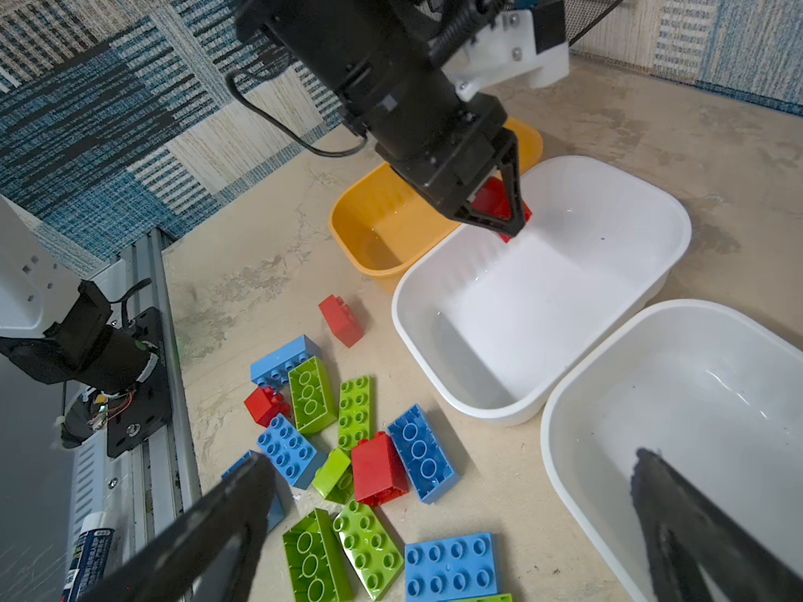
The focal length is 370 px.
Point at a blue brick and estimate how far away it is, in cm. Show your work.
Pixel: (431, 473)
Edges: (404, 465), (440, 444)
Apparent size = √((440 - 404)² + (465 - 444)²) = 42 px
Actual size ≈ 3.2 cm
Depth = focal length × actual size / apparent size = 370 × 3.2 / 42 = 28.2 cm
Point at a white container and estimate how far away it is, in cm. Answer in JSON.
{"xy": [500, 311], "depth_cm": 37.0}
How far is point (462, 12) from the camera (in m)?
0.19
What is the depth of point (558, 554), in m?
0.25
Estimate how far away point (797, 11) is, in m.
0.38
